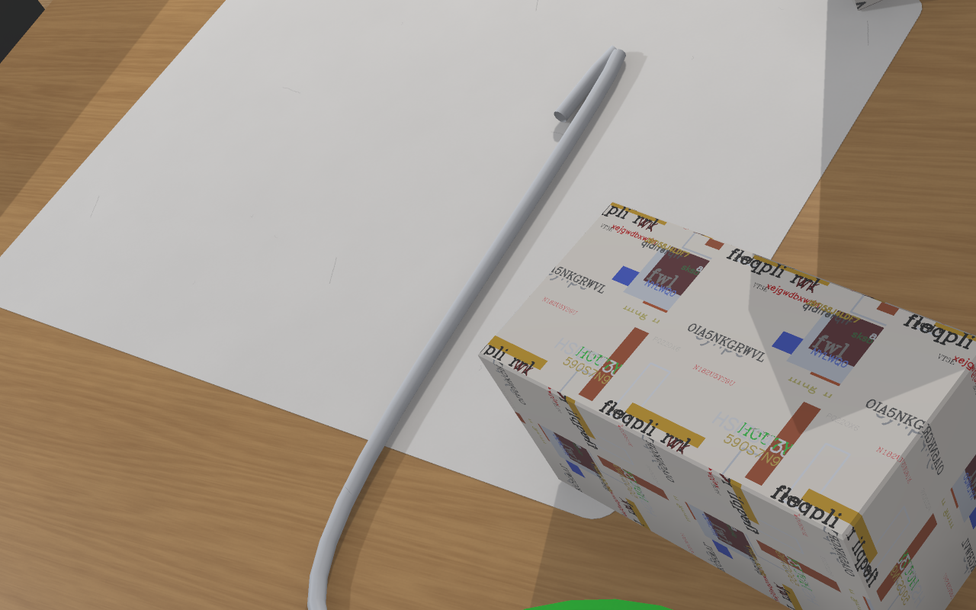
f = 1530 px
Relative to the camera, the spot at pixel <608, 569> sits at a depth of 467 millimetres.
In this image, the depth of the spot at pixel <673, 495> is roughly 426 millimetres.
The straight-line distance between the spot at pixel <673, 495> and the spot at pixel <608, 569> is 52 millimetres.
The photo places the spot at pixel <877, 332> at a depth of 397 millimetres.
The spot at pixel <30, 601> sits 560 millimetres from the camera.
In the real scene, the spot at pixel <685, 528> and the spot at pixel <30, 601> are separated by 258 millimetres, point to point.
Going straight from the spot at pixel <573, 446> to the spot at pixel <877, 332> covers 103 millimetres.
